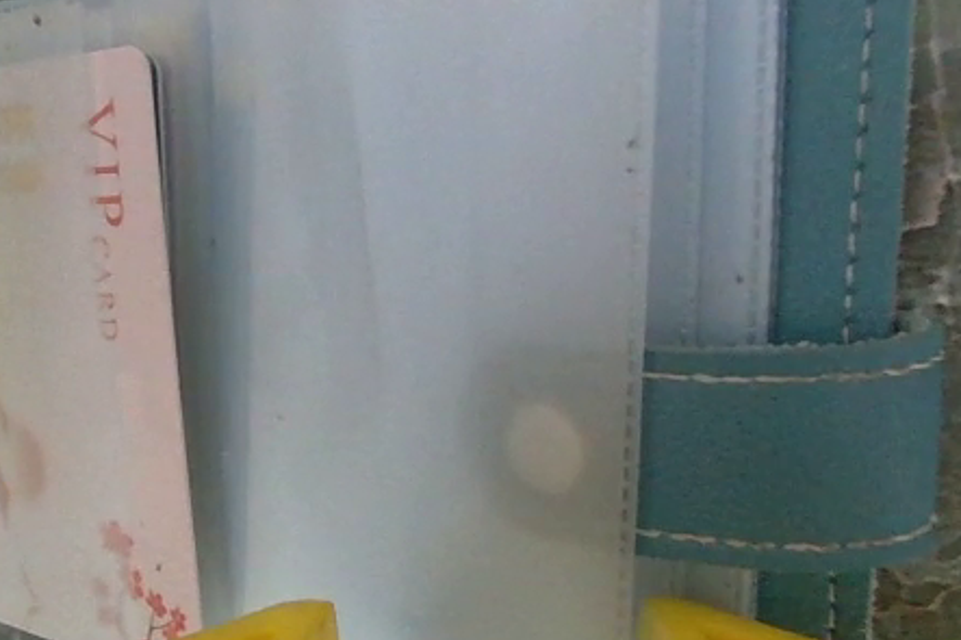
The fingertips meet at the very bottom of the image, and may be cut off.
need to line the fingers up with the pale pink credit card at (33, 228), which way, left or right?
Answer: Left.
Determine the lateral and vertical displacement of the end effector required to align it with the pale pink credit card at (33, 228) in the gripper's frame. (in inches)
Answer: 2.5 inches left / 1.3 inches up.
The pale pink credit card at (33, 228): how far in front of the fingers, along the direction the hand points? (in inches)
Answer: 1.6 inches.
